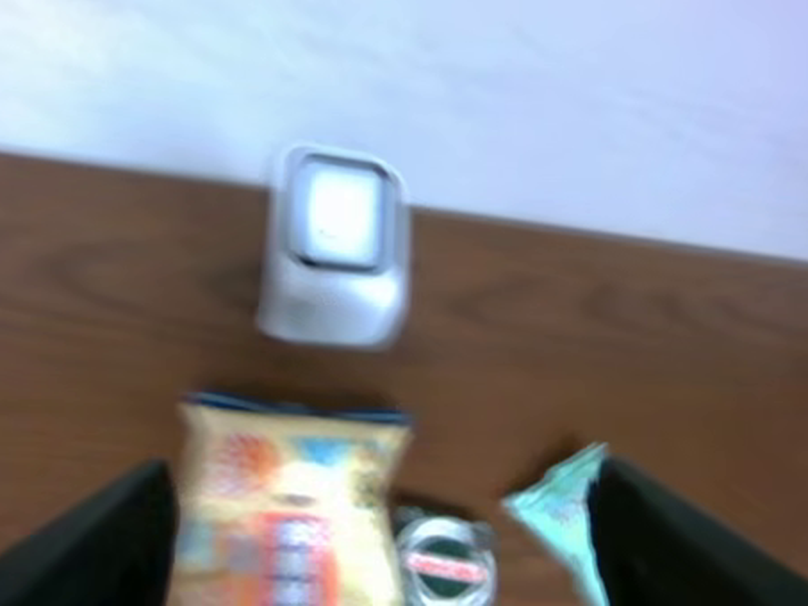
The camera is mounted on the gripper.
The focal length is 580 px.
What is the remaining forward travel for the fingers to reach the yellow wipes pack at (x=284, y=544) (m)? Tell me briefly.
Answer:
0.153 meters ahead.
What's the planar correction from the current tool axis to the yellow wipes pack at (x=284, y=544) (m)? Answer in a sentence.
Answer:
Move 0.051 meters left and 0.196 meters down to align with the yellow wipes pack at (x=284, y=544).
